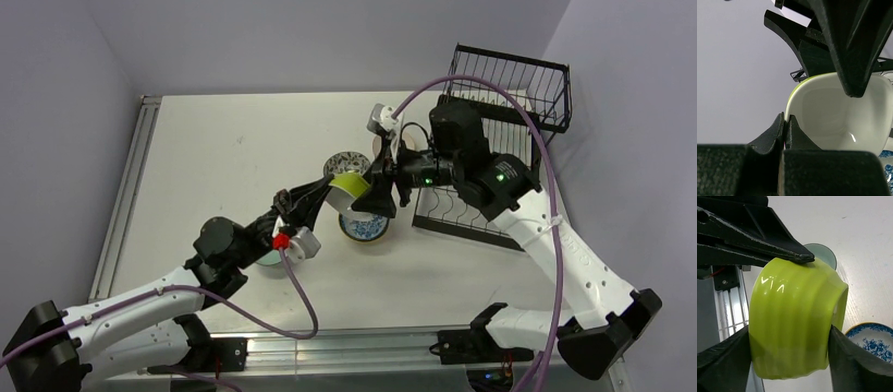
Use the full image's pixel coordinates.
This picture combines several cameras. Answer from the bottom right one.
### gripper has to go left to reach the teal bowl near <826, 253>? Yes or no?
No.

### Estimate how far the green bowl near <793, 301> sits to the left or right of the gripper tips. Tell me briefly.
Best guess: 0.3 centimetres to the right.

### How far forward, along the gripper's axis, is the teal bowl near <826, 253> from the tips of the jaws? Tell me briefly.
About 30.2 centimetres, forward only.

